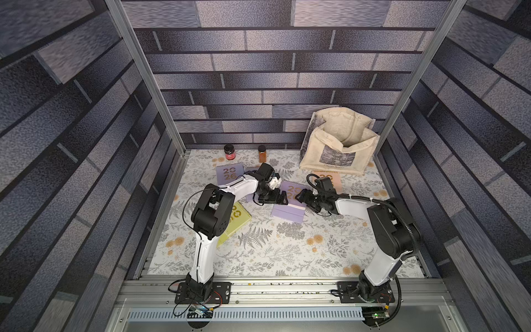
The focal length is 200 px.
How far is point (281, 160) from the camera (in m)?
1.193
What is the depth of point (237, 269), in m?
0.813
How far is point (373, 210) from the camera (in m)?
0.517
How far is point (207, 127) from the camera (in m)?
1.144
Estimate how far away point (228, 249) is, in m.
0.864
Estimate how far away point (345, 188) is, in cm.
106.2
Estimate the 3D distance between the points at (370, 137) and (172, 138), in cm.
105.4
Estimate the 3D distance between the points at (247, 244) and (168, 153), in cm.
67.2
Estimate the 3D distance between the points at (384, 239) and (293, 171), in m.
0.669
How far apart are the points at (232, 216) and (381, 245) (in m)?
0.630
